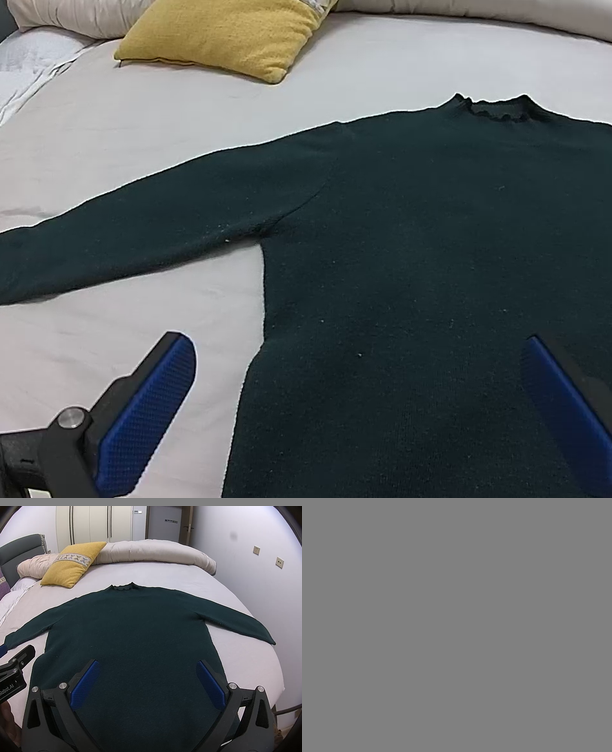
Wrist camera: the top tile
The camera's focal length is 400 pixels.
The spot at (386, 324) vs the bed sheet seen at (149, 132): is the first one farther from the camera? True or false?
False.
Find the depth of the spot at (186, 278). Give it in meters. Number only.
0.310
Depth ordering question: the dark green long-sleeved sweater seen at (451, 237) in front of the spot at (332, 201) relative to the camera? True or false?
True.
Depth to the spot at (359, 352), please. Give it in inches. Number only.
9.3
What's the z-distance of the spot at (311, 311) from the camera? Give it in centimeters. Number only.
26.6
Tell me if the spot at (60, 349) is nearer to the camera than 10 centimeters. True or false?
False.
